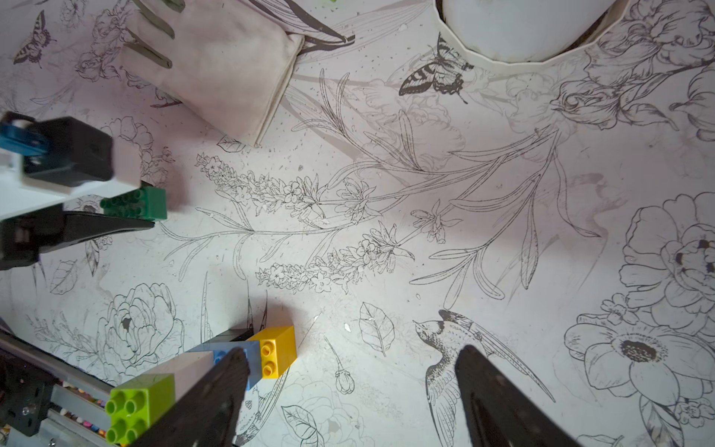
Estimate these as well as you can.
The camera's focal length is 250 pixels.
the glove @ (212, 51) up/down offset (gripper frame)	up: 12 cm
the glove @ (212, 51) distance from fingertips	36 cm
